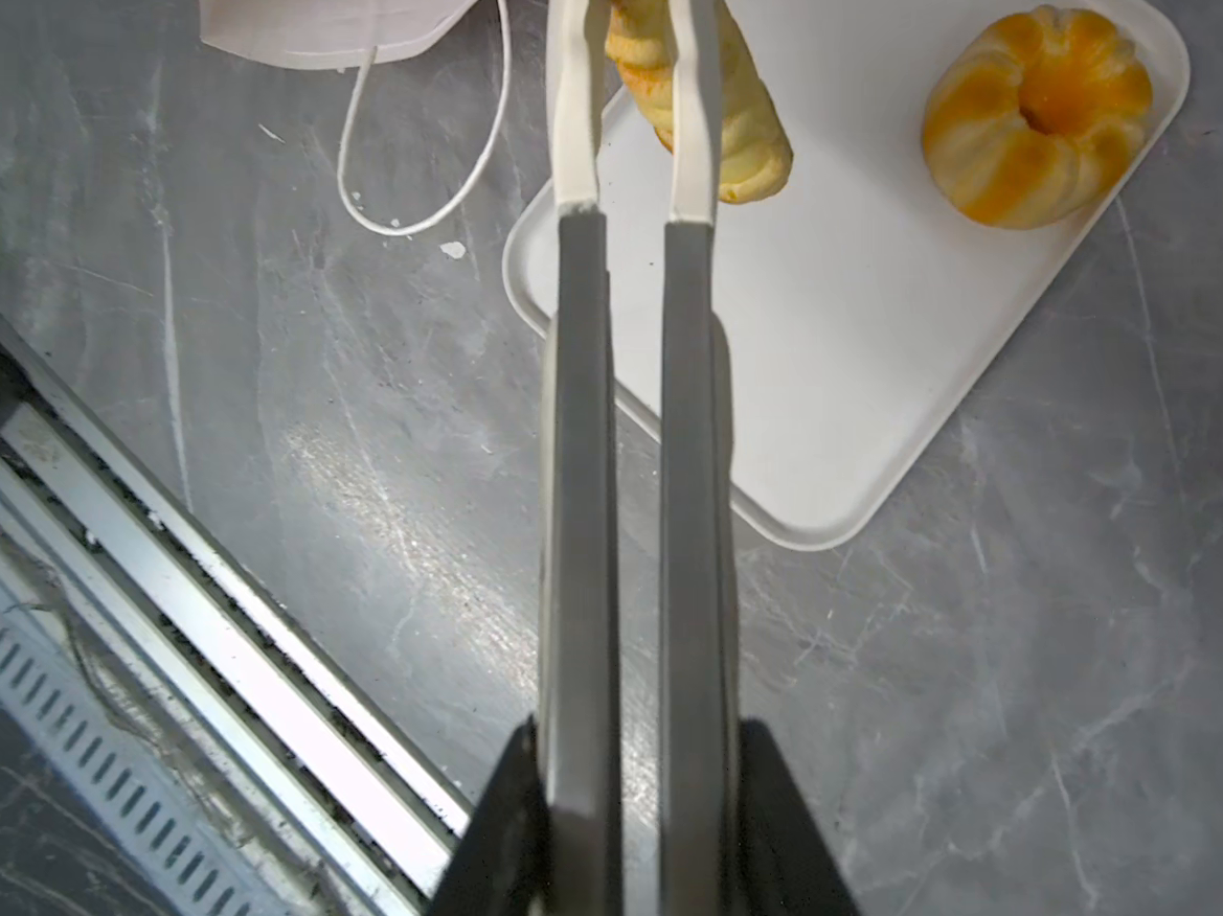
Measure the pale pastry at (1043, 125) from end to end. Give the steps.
Physical span ≈ 8.4 cm
Edges: (967, 49), (1108, 189)
Span in the image = √((1108 - 967)² + (189 - 49)²) = 199 px
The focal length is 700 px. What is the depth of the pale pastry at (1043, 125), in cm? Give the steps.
Distance = focal length · physical span / span in the image = 700 · 8.4 / 199 = 29.5 cm
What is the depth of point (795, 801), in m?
0.071
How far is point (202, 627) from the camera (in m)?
0.364
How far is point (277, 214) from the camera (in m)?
0.390
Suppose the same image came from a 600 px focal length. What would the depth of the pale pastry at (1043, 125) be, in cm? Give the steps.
Distance = focal length · physical span / span in the image = 600 · 8.4 / 199 = 25.3 cm
